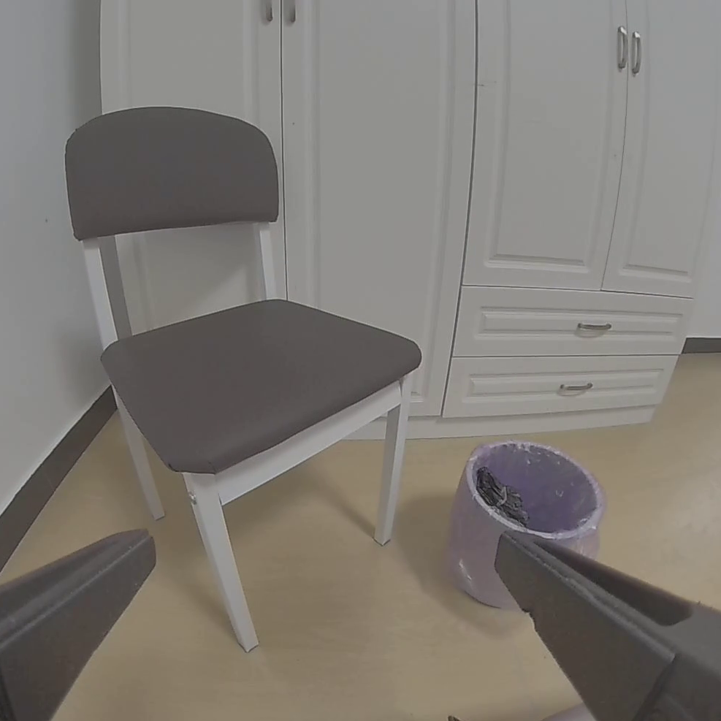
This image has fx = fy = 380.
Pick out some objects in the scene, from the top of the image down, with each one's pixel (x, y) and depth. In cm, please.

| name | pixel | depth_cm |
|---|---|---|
| brown chair | [232, 400] | 41.0 |
| black crumpled item | [502, 497] | 54.7 |
| purple trash can | [564, 503] | 55.5 |

